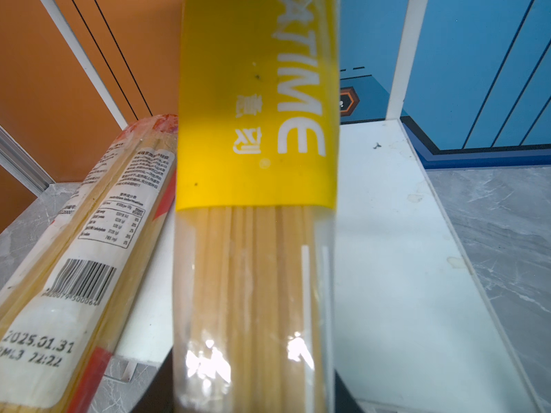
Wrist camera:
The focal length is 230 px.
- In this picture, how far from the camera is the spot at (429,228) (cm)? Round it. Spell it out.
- fifteen centimetres
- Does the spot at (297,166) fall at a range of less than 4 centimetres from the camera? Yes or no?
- no
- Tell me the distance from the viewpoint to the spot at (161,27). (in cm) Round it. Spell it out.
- thirty-one centimetres
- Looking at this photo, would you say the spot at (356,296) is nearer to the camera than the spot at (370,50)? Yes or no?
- yes
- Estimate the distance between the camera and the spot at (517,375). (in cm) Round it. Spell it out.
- ten centimetres
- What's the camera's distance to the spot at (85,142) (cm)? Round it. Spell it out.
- forty-eight centimetres
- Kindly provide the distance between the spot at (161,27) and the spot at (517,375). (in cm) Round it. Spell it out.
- forty-five centimetres
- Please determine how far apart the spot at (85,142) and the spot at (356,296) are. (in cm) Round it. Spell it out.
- sixty-one centimetres
